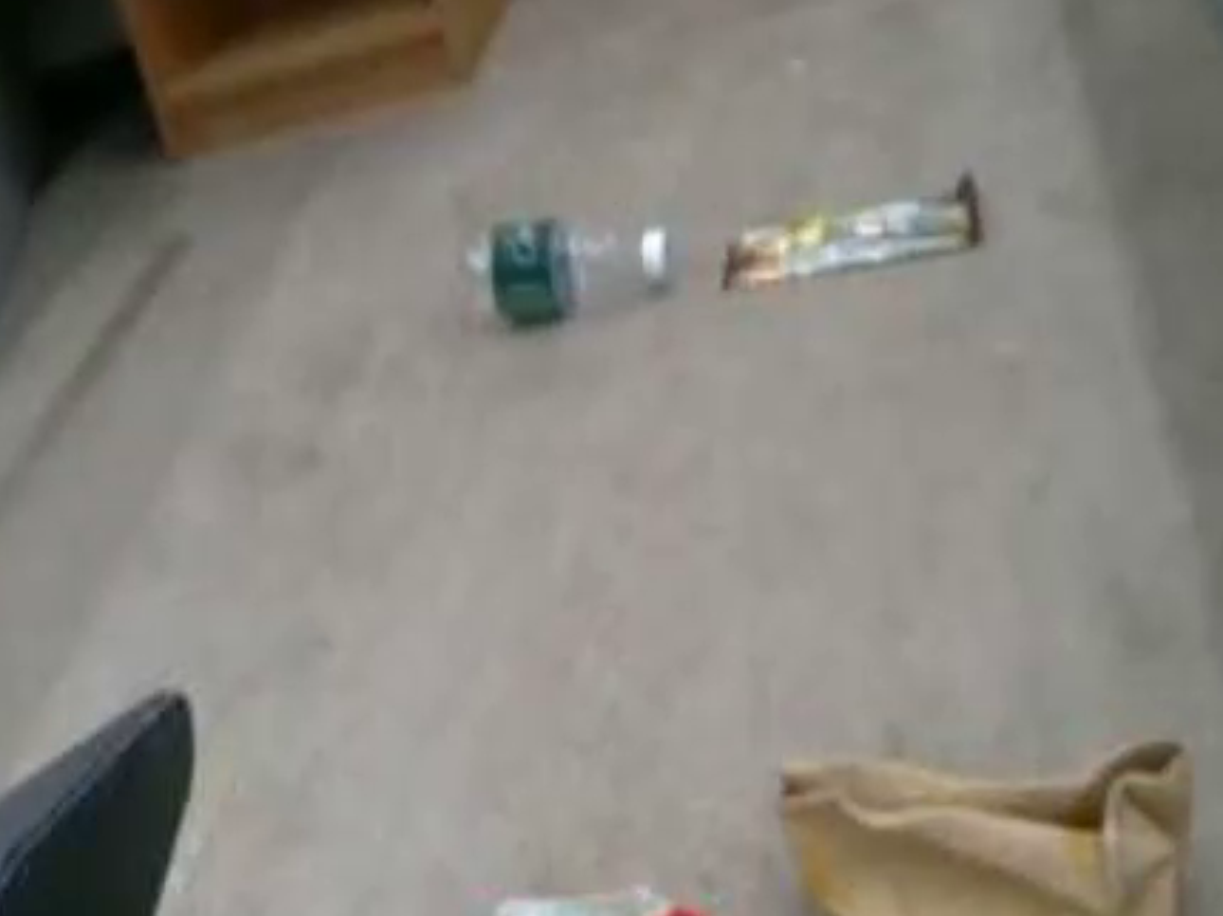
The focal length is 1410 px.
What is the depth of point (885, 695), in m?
0.77
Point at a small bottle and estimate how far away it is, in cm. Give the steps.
Pixel: (544, 271)
Endpoints: (470, 273), (669, 273)
Span in pixels = 669 - 470 = 199 px
Real span ≈ 16.5 cm
Depth = focal length × real span / span in pixels = 1410 × 16.5 / 199 = 116.9 cm
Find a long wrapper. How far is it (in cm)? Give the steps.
Pixel: (914, 229)
Endpoints: (723, 273), (980, 208)
Span in pixels = √((980 - 723)² + (273 - 208)²) = 265 px
Real span ≈ 20.7 cm
Depth = focal length × real span / span in pixels = 1410 × 20.7 / 265 = 110.1 cm
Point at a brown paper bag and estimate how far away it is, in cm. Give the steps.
Pixel: (922, 860)
Endpoints: (797, 857), (1184, 857)
Span in pixels = 1184 - 797 = 387 px
Real span ≈ 16.9 cm
Depth = focal length × real span / span in pixels = 1410 × 16.9 / 387 = 61.6 cm
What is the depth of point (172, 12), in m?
1.72
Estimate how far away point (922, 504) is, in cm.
87.7
